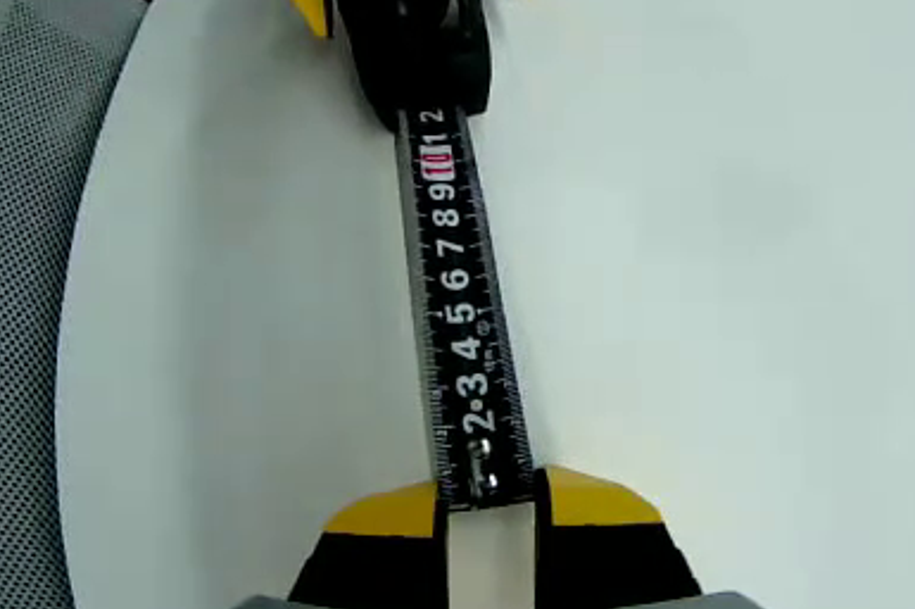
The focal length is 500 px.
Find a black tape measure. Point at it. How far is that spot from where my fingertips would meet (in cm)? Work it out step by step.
Where the fingertips would meet: pixel (513, 473), depth ≈ 12.5 cm
Black tape measure: pixel (481, 453), depth ≈ 11.4 cm
Forward = object depth - fingertip depth = 11.4 - 12.5 = -1.1 cm
Right of the fingertips ≈ -0.8 cm
Down from the fingertips ≈ -1.1 cm
Distance = √(forward² + right² + down²) = √((-1.1)² + (-0.8)² + (-1.1)²) = 1.7 cm
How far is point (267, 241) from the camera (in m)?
0.16
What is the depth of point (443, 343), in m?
0.13
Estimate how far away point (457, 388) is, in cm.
12.2
